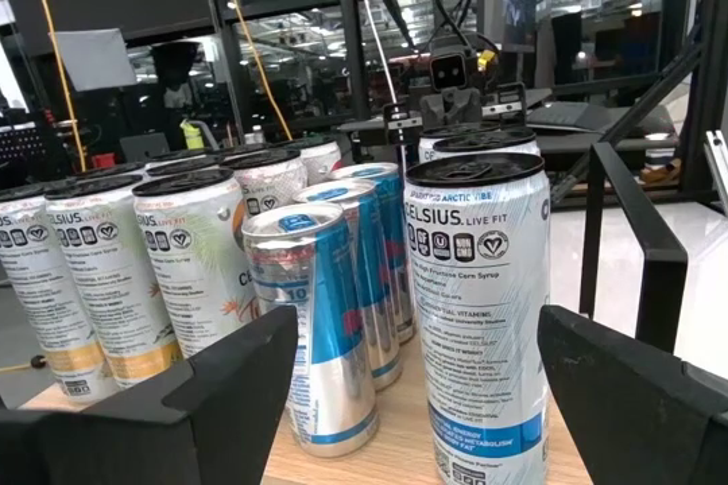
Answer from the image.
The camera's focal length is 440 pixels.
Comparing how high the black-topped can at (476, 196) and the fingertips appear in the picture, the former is higher.
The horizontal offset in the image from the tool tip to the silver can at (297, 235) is 4.6 cm to the left.
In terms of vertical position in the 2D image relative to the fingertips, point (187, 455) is further down.
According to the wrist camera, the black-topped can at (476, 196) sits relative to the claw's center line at 2.0 cm up.
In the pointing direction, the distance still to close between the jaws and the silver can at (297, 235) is 9.6 cm.
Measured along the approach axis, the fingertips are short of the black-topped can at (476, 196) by 5.3 cm.
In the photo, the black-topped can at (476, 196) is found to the right of the gripper.
